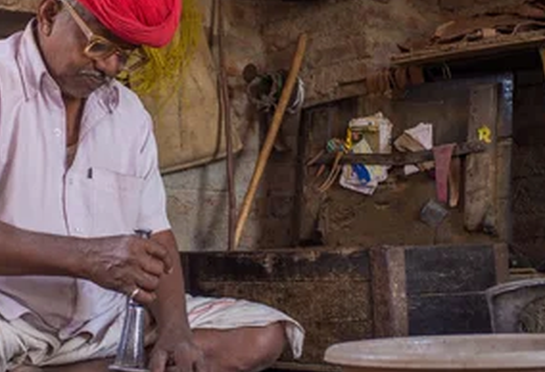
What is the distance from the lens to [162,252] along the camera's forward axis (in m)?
2.77

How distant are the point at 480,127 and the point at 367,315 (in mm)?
1139

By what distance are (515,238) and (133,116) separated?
200cm

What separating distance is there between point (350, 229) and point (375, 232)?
0.39 ft

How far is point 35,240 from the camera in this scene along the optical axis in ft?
9.21

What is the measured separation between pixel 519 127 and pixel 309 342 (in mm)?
1550

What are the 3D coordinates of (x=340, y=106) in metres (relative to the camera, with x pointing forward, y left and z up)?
(4.97, -0.28, 0.33)

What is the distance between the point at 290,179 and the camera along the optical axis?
5.13m

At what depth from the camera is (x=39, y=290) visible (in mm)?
3136

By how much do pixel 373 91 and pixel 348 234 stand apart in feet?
1.96

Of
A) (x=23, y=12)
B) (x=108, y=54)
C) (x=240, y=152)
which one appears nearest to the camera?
(x=108, y=54)

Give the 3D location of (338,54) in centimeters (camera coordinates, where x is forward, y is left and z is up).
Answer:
(496, -28, 55)

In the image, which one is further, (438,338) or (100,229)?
(100,229)

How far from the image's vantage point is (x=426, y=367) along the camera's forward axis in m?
2.07

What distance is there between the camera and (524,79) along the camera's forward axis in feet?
15.9

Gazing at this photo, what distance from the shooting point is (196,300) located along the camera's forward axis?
3.55 metres

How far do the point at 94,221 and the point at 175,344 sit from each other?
0.43 m

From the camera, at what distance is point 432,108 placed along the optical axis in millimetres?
4748

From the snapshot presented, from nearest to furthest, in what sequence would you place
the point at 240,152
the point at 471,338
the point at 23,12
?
the point at 471,338 → the point at 23,12 → the point at 240,152

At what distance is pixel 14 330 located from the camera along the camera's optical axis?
121 inches

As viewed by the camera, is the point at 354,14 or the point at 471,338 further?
the point at 354,14

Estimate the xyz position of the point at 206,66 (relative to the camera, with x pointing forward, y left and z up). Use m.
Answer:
(4.95, 0.28, 0.51)

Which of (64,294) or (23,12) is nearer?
(64,294)
